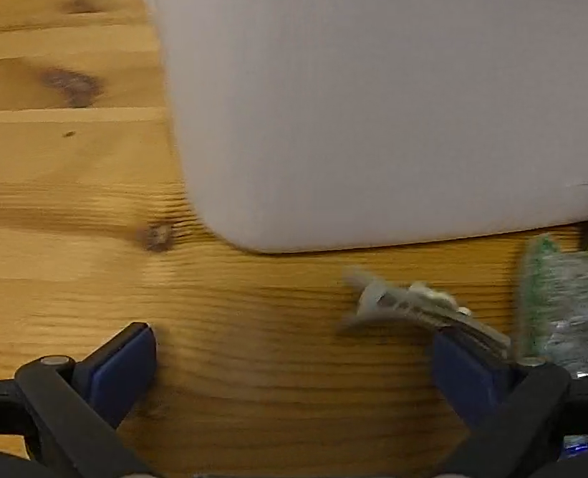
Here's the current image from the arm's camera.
closer to camera (the spot at pixel 239,287 vs the spot at pixel 398,459) ... The spot at pixel 398,459.
the spot at pixel 233,10 depth value ... 0.103 meters.
the spot at pixel 41,238 observed depth ... 0.183 meters.
the spot at pixel 204,79 depth from viewpoint ... 0.123 meters.
depth of the spot at pixel 185,388 ... 0.154 meters.
the spot at pixel 175,357 distance from viewpoint ... 0.160 meters.
Distance (the spot at pixel 185,388, the spot at pixel 398,459) ... 0.066 meters.
